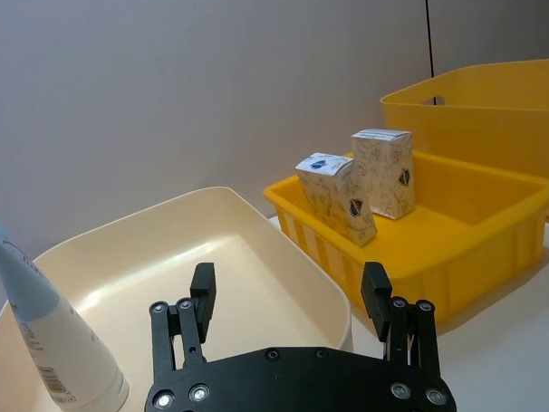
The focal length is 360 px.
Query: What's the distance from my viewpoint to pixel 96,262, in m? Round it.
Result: I'd say 0.45 metres.
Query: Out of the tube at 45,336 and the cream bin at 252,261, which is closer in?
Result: The nearer one is the tube.
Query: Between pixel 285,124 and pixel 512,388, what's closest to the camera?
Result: Pixel 512,388 sits closer.
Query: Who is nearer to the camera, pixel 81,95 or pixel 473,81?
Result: Pixel 81,95, it seems.
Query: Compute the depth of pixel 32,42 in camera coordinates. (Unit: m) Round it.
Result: About 0.36 metres from the camera.
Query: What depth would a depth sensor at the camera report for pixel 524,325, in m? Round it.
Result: Estimated at 0.26 metres.
